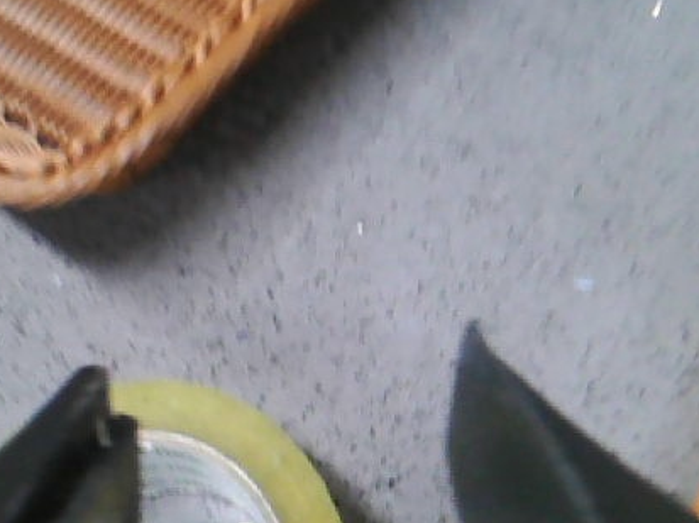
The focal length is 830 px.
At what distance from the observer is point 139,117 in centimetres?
24.5

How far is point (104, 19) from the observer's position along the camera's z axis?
1.118 feet

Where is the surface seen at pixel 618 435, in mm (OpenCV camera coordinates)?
(81, 52, 270)

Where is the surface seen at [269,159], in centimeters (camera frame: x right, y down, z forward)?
(-3.0, -3.9, 31.7)

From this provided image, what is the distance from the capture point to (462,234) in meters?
0.302

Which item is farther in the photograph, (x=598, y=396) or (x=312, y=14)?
(x=312, y=14)

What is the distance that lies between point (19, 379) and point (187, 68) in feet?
0.397

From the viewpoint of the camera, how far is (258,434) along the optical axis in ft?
0.724

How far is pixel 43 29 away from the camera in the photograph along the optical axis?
33.8 centimetres

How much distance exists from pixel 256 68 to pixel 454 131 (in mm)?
84

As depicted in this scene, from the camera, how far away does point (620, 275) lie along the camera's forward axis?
0.295m

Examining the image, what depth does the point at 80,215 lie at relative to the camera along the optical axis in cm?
30.7

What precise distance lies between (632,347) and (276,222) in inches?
4.95

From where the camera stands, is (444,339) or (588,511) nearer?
(588,511)

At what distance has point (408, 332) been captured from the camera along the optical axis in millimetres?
286

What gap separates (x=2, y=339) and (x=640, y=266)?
0.725 ft

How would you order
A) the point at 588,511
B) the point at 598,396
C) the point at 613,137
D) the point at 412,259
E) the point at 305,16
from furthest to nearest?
the point at 305,16, the point at 613,137, the point at 412,259, the point at 598,396, the point at 588,511

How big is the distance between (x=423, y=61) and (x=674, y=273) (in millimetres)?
122

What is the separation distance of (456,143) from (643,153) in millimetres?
67

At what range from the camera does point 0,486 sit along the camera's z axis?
82mm

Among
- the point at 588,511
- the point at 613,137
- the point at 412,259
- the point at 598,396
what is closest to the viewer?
the point at 588,511

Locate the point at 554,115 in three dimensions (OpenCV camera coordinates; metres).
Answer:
(0.078, -0.056, 0.325)

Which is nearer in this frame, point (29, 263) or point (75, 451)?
point (75, 451)
